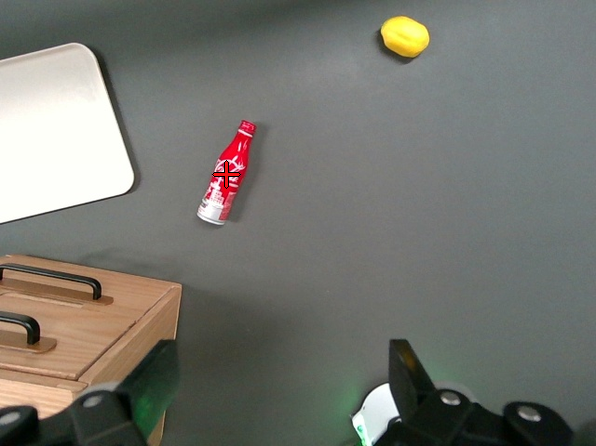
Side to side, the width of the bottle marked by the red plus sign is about five centimetres.
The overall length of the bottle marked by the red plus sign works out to nineteen centimetres.
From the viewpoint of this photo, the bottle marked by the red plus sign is sixty centimetres away.
